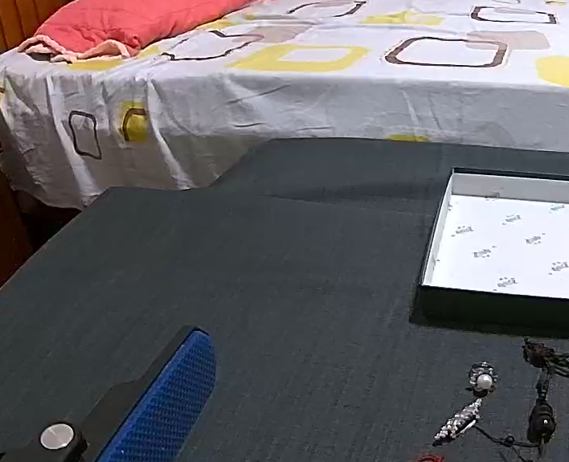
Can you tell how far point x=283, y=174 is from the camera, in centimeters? 66.9
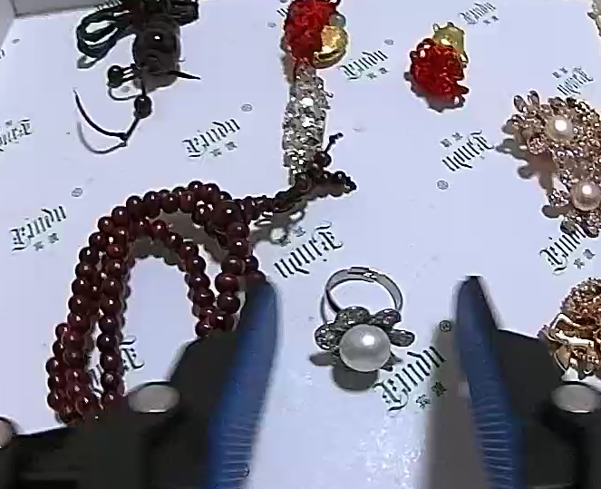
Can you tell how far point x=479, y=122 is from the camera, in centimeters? 16.8
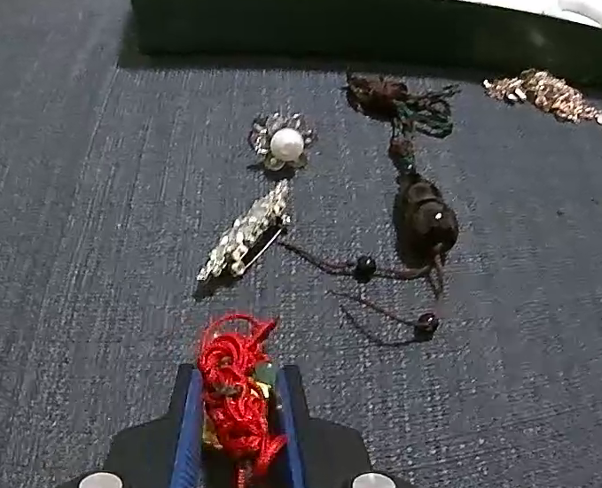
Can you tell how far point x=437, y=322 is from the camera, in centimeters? 15.1
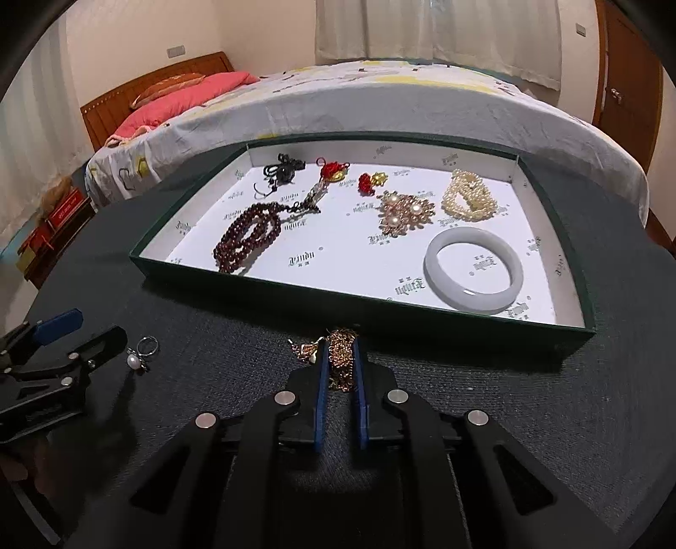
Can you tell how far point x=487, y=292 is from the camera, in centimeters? 14.4
